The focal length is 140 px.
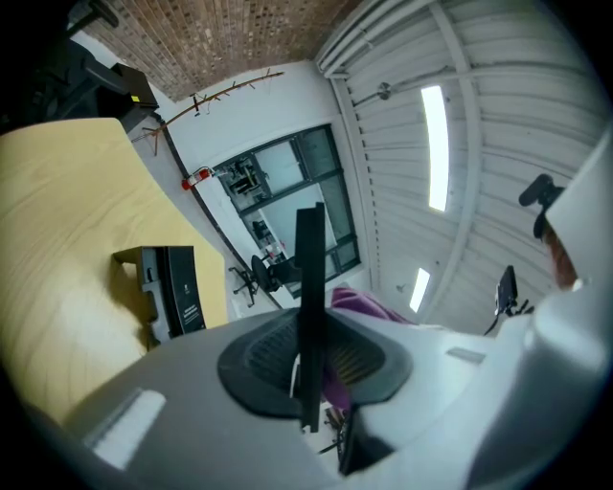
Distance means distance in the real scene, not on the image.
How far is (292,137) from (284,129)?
0.30 meters

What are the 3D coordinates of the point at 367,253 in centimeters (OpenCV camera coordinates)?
(147.2, 32.9, 341.0)

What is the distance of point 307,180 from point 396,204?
1.62 m

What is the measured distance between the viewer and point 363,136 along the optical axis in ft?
6.67

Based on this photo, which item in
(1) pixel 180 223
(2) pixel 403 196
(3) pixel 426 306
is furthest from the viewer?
(3) pixel 426 306

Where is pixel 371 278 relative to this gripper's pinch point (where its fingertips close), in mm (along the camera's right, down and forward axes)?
(1870, 1111, 3890)

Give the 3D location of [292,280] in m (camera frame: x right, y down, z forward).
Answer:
(-0.234, 0.635, 2.168)

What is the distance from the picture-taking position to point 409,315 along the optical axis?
118.12 inches

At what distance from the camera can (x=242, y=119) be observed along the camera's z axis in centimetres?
156.0

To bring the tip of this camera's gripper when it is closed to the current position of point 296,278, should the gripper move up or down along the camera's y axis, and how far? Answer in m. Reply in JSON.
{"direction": "down", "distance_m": 0.557}

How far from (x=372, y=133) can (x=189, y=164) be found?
2766 millimetres

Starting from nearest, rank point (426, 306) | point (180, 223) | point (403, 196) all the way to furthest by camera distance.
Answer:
point (180, 223)
point (403, 196)
point (426, 306)

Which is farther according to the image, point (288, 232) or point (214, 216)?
point (288, 232)

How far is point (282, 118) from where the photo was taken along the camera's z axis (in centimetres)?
173.2

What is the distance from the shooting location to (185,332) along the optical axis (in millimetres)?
174

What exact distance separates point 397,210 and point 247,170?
2.61 metres

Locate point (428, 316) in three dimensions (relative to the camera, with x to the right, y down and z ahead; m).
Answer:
(2.349, 1.493, 2.125)

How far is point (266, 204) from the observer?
8.177 feet

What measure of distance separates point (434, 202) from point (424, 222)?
0.73 meters

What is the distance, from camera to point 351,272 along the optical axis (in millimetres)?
3788

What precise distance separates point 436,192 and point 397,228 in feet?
4.49

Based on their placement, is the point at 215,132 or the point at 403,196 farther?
the point at 403,196

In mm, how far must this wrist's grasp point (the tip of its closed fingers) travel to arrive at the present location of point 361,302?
41

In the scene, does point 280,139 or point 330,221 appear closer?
point 280,139

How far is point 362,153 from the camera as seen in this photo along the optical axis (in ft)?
7.37

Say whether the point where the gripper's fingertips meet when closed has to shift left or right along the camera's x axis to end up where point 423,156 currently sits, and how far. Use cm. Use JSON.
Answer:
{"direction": "right", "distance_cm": 139.1}

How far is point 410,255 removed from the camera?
233.7cm
